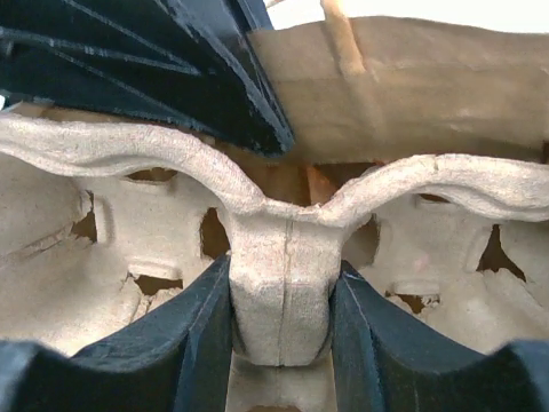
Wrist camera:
**Please report the distance between the lens and the tan two-hole cup carrier @ (284, 283). Reply in plain English.**
The tan two-hole cup carrier @ (284, 283) has a depth from the camera of 12.0 cm.

**Tell me the distance from the viewpoint to the surface at (73, 290). Reply in plain English.**
The image puts the surface at (73, 290) at a depth of 16.9 cm.

**Q: distance between the surface at (100, 9) and the tan two-hole cup carrier @ (284, 283)? Reply in plain English.**
The distance of the surface at (100, 9) from the tan two-hole cup carrier @ (284, 283) is about 7.7 cm.

**Let me know how far beyond the surface at (100, 9) the surface at (296, 366) sits along the viewing direction. Reply in plain English.**
In this image, the surface at (296, 366) is behind the surface at (100, 9) by roughly 4.0 cm.

**From where this photo was taken, how far away is the surface at (429, 42)? Reply in plain English.**
Relative to the camera, the surface at (429, 42) sits at a depth of 9.5 cm.

**Give me the depth of the surface at (446, 288). Reply in plain English.**
From the viewpoint of this photo, the surface at (446, 288) is 16.0 cm away.

**does the surface at (326, 103) sit further than 5 cm away from the lens**
yes

